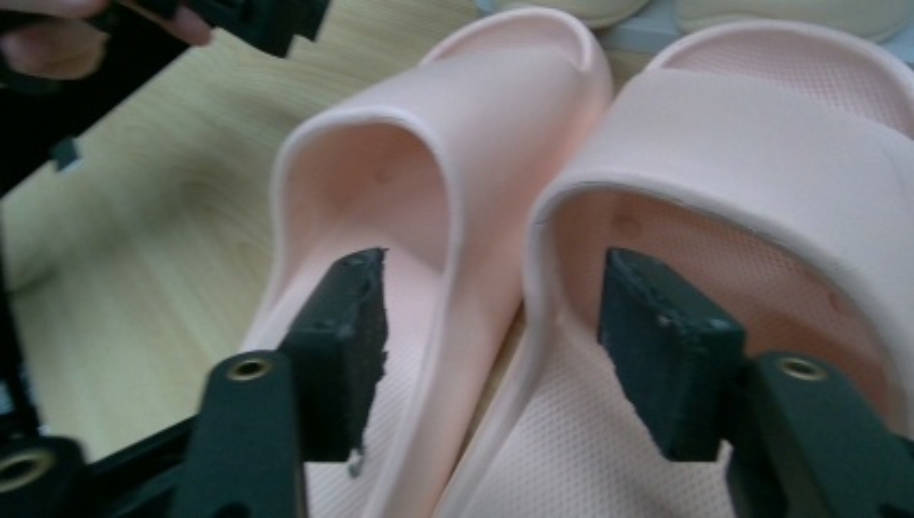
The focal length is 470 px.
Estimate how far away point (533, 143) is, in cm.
16.2
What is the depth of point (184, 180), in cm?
30.3
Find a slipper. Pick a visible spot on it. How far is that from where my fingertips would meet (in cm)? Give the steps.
Where the fingertips would meet: at (493, 286), depth ≈ 11.2 cm
Slipper: at (414, 171), depth ≈ 20.8 cm
Ahead = object depth - fingertip depth = 20.8 - 11.2 = 9.6 cm
Right of the fingertips ≈ -2.7 cm
Down from the fingertips ≈ -4.5 cm
Total distance = √(ahead² + right² + down²) = √(9.6² + (-2.7)² + (-4.5)²) = 10.9 cm
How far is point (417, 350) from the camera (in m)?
0.181
